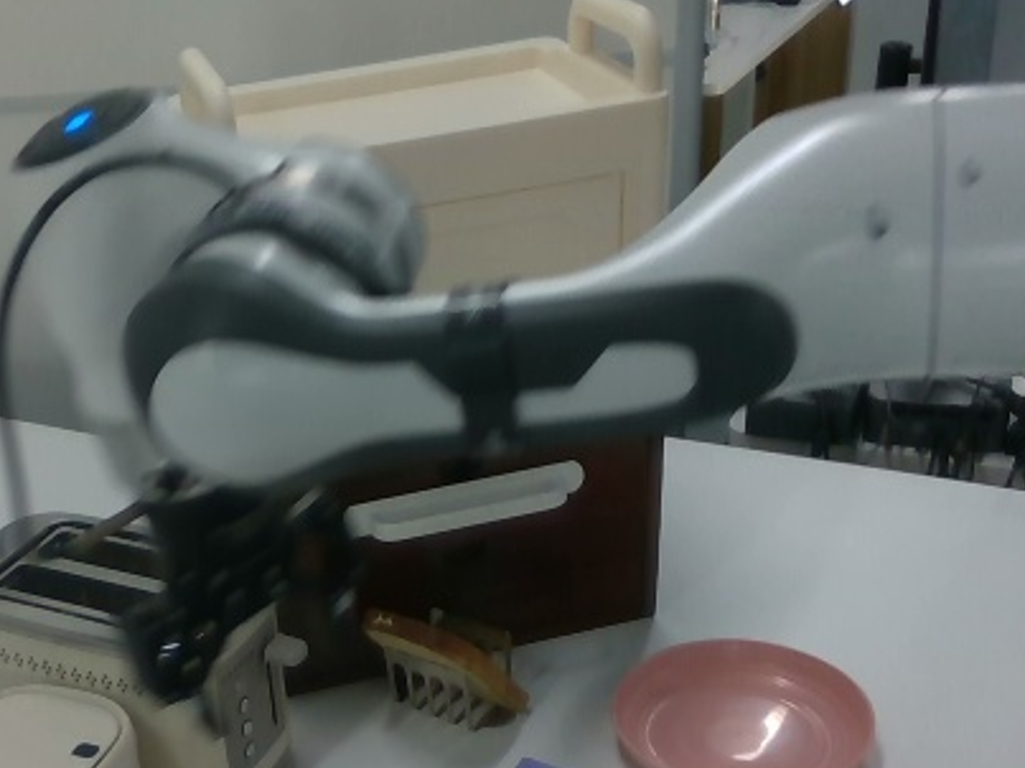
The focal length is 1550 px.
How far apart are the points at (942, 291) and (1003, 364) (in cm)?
4.7
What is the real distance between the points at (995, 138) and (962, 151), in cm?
1.2
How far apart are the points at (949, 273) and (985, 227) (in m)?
0.02
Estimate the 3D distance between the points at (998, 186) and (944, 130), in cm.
3.0
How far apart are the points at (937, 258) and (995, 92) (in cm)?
7.0
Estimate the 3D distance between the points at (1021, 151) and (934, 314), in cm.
6.2
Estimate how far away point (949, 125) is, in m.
0.56
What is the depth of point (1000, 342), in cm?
57.2
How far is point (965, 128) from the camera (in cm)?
55.9
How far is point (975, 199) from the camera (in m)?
0.55
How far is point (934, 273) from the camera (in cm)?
56.0
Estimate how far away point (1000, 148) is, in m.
0.55
